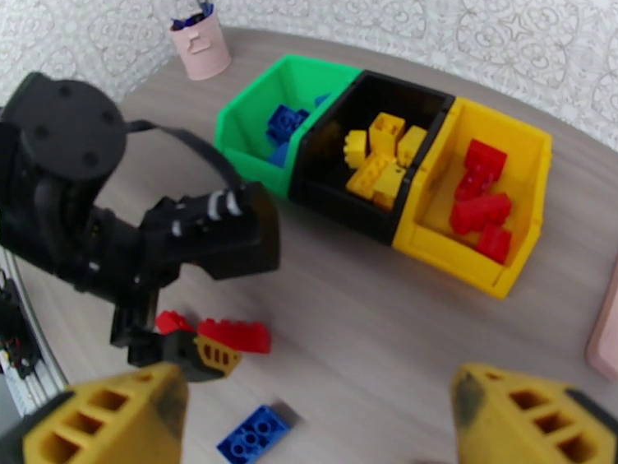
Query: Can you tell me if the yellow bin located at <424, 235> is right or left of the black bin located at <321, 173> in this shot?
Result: right
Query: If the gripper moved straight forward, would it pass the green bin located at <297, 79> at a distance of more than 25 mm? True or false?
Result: true
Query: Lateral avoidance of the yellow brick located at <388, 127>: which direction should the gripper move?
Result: left
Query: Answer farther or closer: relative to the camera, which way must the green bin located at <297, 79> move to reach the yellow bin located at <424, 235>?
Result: closer
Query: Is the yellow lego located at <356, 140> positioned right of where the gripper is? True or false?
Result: true
